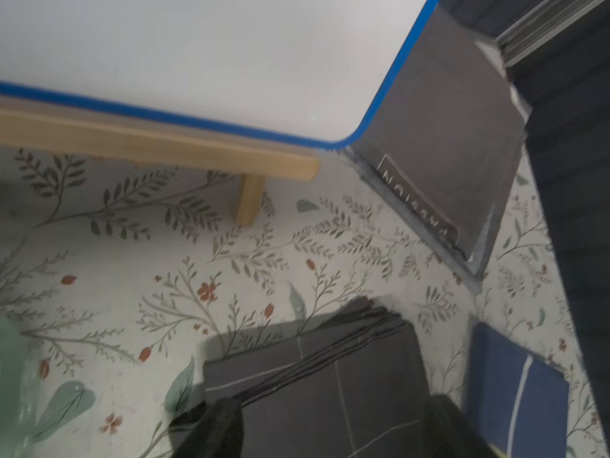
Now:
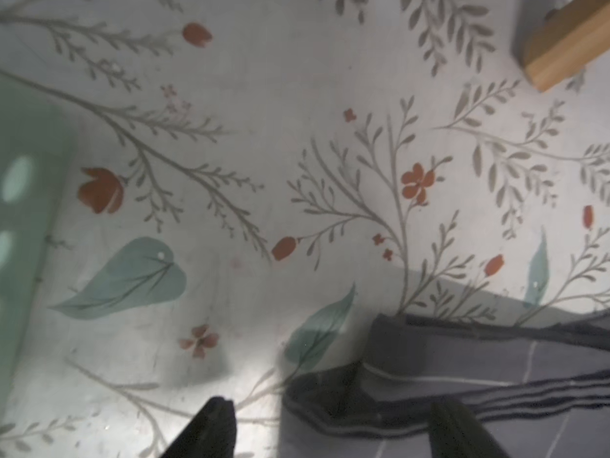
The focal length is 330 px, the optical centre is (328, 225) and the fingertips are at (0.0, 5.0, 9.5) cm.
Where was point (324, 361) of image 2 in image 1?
[190, 403]
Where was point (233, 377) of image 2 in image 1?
[138, 436]
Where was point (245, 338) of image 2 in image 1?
[138, 411]
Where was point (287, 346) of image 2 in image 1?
[165, 404]
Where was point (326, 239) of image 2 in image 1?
[167, 339]
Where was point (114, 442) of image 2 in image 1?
out of view
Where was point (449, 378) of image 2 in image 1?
[254, 375]
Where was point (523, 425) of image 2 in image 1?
[307, 380]
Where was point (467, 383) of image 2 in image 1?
[267, 373]
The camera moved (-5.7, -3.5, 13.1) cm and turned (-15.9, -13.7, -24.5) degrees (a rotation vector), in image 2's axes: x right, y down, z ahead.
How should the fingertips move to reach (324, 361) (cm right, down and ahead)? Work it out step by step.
Same point in image 1: (190, 403)
Lens distortion: small
With the camera's turn undone = (190, 403) rotated by (15.9, 13.7, 24.5) degrees = (248, 246)
Disparity in y = 246 - 361 = -115 px
Pixels from centre = 246 - 225 = 21 px
Depth = (focal length × move down - pixels from centre × move ahead) / disparity = (330 × (-3.5) - 21 × 13.1) / (-115) = (-1155 - 275.1) / (-115) = -1430.1 / (-115) = 12.4 cm
Right of the camera ≈ -0.1 cm
Down from the camera ≈ 4.8 cm
Offset = (right, down, depth) - fingertips = (-0.1, 4.8, 12.4) - (0.0, 5.0, 9.5) = (-0.1, -0.2, 2.9) cm
Between the fingers? no
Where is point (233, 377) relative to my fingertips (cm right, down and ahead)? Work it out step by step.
Same point in image 1: (138, 436)
Lens distortion: small, but non-square pixels can throw off triangulation
Estimated depth ≈ 10.8 cm
Right of the camera ≈ -3.1 cm
Down from the camera ≈ 4.7 cm
Offset = (right, down, depth) - fingertips = (-3.1, 4.7, 10.8) - (0.0, 5.0, 9.5) = (-3.1, -0.3, 1.3) cm
Between the fingers? maybe
